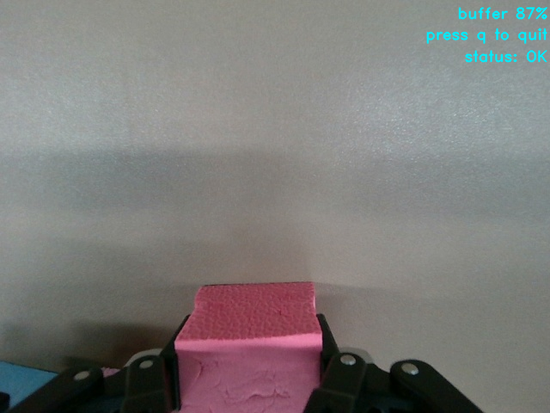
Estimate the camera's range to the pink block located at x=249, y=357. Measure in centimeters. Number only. 11.9
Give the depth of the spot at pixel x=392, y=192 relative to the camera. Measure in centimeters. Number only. 16.6
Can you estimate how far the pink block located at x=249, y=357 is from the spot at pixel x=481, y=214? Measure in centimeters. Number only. 13.2
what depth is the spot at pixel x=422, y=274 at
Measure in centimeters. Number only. 17.3
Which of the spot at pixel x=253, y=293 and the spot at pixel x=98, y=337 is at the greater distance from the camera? spot at pixel x=98, y=337
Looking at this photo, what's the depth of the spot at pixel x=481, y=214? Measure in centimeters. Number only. 16.6
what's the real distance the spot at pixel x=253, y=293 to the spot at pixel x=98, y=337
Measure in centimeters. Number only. 9.7
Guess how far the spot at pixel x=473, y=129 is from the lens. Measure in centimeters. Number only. 16.0
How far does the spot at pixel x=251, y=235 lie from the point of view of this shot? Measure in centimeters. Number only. 17.0
